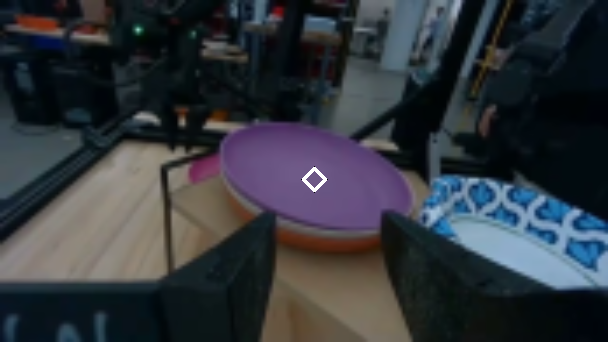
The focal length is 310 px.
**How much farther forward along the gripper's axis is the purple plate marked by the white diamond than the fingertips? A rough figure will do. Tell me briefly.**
9 inches along the approach axis.

